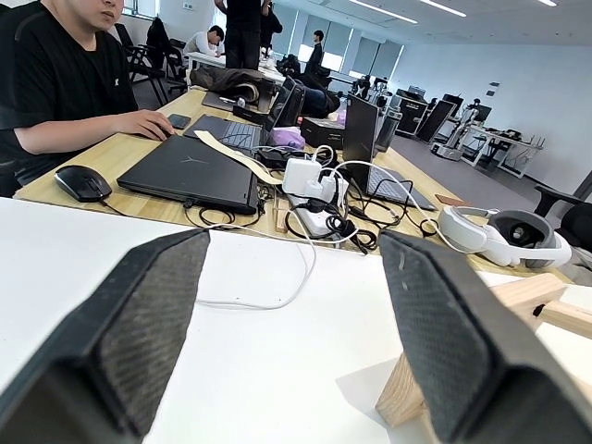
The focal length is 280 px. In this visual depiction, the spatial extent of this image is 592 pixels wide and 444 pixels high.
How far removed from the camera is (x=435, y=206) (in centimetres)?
90.9

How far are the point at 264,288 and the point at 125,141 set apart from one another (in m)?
0.634

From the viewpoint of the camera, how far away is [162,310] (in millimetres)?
70

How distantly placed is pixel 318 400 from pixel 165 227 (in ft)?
1.180

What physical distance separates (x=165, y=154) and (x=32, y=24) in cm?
48.4

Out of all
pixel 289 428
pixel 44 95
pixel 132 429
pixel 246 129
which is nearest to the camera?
pixel 132 429

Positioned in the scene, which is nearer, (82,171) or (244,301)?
(244,301)

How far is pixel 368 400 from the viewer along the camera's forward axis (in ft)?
1.018

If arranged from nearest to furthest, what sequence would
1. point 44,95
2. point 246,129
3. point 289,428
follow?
point 289,428, point 44,95, point 246,129

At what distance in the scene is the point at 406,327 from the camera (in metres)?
0.080

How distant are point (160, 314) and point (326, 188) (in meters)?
0.579

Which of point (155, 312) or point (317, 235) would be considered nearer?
point (155, 312)

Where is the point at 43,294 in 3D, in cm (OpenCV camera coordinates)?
(-28.9, 7.7, 32.4)

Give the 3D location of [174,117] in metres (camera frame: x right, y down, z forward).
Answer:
(-0.451, -0.418, 1.062)

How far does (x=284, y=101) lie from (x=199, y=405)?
40.98 inches

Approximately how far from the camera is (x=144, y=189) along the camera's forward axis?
1.810 ft

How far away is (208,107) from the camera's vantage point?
4.425ft

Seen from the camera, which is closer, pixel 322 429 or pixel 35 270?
pixel 322 429

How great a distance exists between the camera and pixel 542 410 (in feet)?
0.143

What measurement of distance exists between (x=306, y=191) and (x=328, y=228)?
0.113 metres

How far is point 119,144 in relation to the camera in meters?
0.735

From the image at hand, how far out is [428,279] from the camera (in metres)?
0.067

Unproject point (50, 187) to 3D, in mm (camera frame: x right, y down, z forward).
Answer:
(-438, -74, 504)
